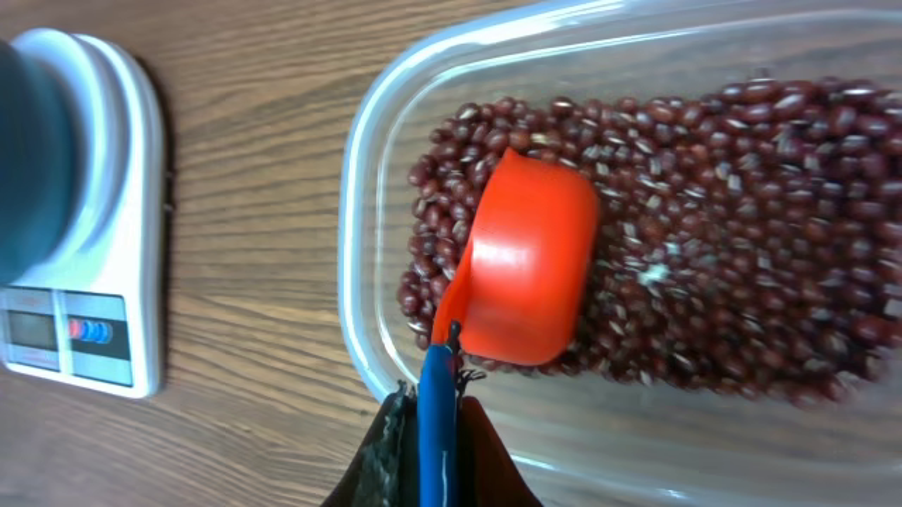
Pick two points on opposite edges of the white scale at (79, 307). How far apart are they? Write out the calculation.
Physical size ≈ 21.5 cm
Edge pixels: (79, 386), (89, 37)
Size in the image = √((89 − 79)² + (386 − 37)²) = 349 px
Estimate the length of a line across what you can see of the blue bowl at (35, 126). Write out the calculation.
Physical size ≈ 10.5 cm
Edge pixels: (38, 66), (38, 262)
Size in the image = 262 − 66 = 196 px
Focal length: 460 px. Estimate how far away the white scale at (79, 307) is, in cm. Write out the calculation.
Distance from the camera = focal length × physical size / size in the image = 460 × 21.5 / 349 = 28.3 cm
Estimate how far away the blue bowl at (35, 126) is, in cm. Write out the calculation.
Distance from the camera = focal length × physical size / size in the image = 460 × 10.5 / 196 = 24.6 cm
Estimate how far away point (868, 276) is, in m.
0.12
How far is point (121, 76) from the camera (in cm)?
26.2
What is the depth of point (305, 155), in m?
0.24
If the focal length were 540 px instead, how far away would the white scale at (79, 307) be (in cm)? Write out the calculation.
Distance from the camera = focal length × physical size / size in the image = 540 × 21.5 / 349 = 33.3 cm
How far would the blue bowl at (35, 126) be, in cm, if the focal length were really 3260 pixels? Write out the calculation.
Distance from the camera = focal length × physical size / size in the image = 3260 × 10.5 / 196 = 174.6 cm
